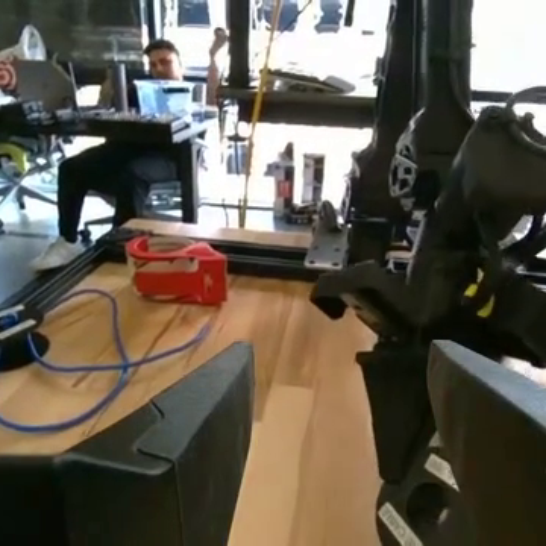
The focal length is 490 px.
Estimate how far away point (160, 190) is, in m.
2.867
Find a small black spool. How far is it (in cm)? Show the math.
Pixel: (0, 331)
Edges: (0, 311), (16, 369)
Apparent size = √((16 - 0)² + (369 - 311)²) = 60 px
Actual size ≈ 6.0 cm
Distance from the camera = focal length × actual size / apparent size = 490 × 6.0 / 60 = 49.0 cm
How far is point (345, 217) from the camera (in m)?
0.644
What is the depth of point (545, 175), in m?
0.294
